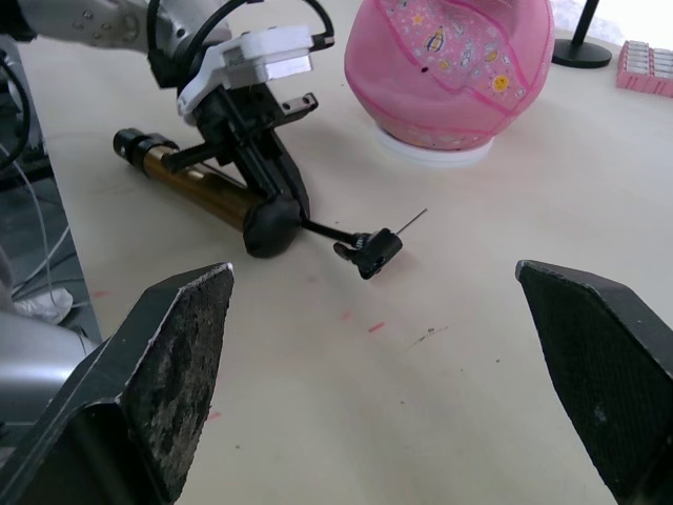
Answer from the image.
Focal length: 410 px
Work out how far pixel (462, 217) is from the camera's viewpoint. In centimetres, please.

31

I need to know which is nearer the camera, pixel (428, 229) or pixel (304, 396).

pixel (304, 396)

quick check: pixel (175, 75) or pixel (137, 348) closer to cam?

pixel (137, 348)

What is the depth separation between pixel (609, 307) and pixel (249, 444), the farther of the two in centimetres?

11

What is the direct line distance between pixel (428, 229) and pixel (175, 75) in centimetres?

20

